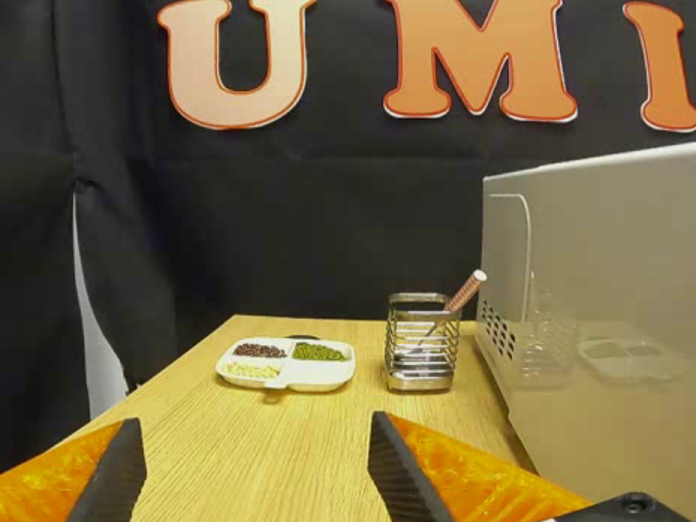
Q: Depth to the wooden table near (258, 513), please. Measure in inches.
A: around 11.1 inches
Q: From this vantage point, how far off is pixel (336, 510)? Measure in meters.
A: around 0.293 meters
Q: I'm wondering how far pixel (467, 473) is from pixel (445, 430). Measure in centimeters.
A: around 34.6 centimeters
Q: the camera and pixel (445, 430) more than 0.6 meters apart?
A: no
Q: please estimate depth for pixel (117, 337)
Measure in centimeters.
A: around 98.9 centimeters
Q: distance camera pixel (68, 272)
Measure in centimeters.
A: around 84.7 centimeters
